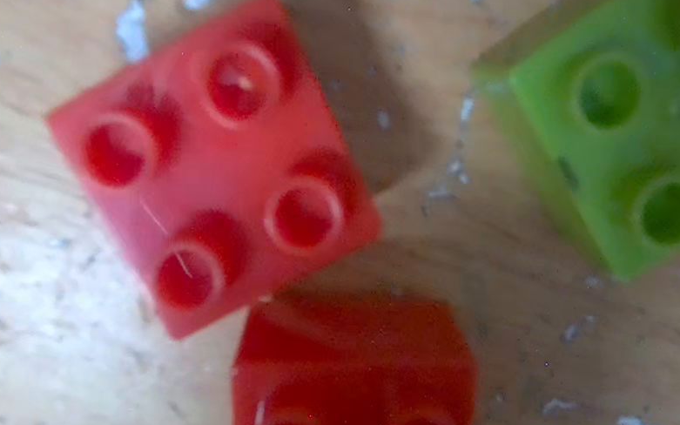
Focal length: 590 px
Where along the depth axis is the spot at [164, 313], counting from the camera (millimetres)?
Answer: ~75 millimetres
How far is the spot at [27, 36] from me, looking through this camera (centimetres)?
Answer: ~8.4 centimetres
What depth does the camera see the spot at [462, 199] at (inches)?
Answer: ~3.7 inches
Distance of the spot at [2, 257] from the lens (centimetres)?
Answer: ~9.2 centimetres
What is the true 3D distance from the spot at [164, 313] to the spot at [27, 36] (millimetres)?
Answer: ~44 millimetres
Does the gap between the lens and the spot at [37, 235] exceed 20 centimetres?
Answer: no
